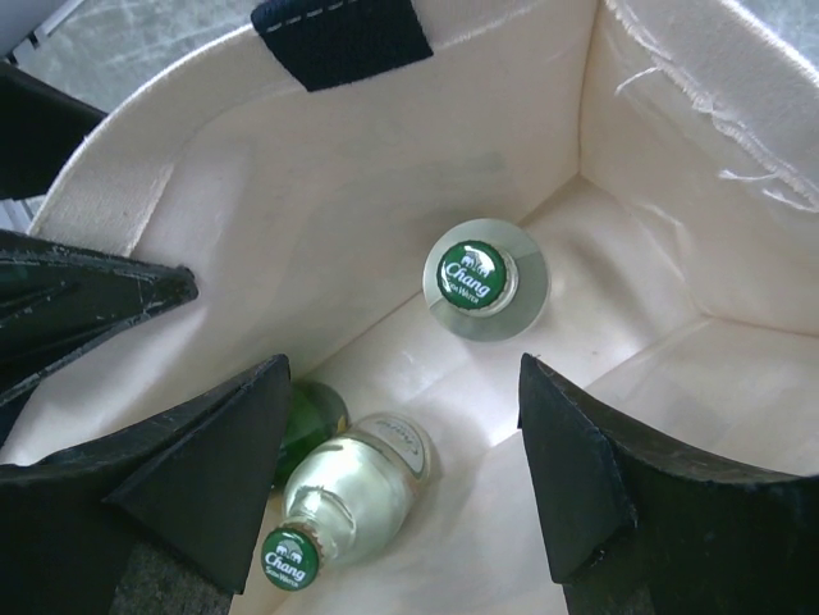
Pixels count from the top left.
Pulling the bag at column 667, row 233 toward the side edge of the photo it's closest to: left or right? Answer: right
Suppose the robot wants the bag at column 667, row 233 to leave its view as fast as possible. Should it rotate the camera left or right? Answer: left
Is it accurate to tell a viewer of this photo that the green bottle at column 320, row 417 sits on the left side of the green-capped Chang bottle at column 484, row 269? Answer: yes
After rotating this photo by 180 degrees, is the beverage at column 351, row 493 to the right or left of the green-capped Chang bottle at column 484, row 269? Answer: right
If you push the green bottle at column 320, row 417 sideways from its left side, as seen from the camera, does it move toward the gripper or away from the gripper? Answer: toward the gripper
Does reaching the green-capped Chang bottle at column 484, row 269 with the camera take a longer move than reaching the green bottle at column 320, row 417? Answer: no
